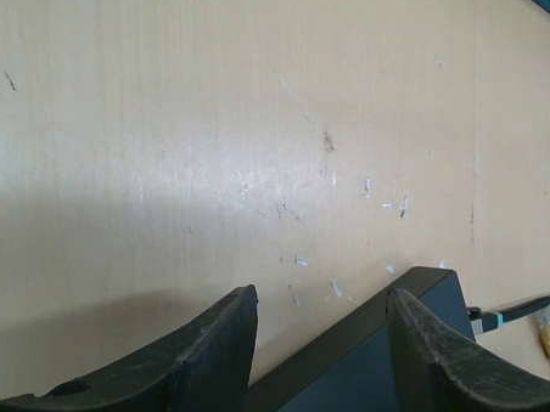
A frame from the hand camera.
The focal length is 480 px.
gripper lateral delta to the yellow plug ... 14.2 centimetres to the right
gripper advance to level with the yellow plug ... 7.2 centimetres
